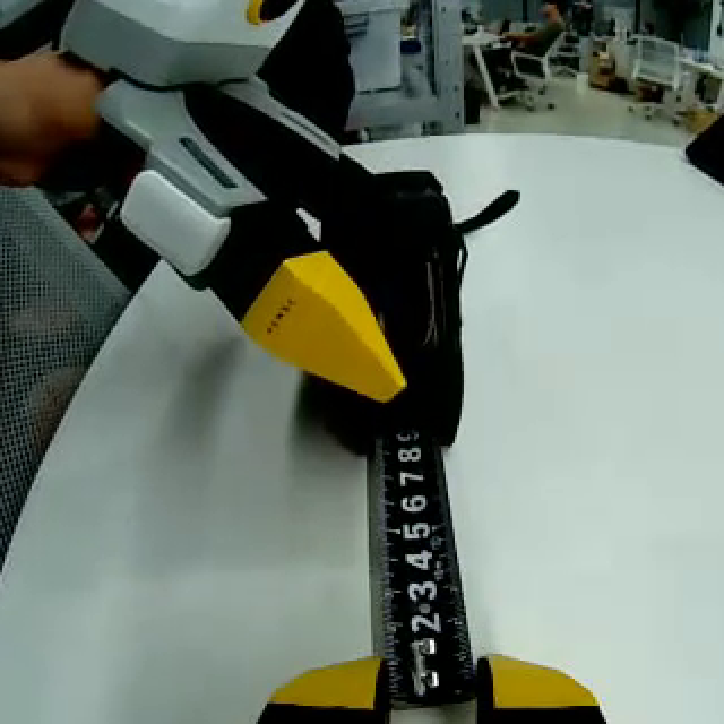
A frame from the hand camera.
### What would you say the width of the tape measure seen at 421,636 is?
About 2.2 cm.

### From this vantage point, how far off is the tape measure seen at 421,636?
About 11.4 cm.

